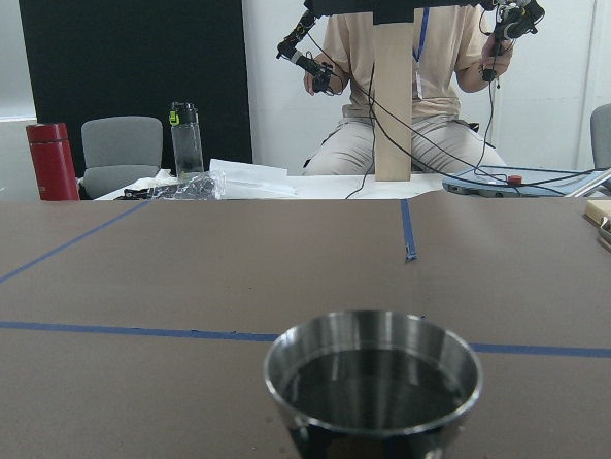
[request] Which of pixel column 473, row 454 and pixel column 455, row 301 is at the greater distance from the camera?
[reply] Pixel column 455, row 301.
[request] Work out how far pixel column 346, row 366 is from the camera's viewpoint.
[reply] 126 millimeters.
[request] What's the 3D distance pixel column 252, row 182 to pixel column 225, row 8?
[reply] 1560 millimeters.
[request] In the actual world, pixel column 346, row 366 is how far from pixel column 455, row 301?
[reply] 282 millimeters.
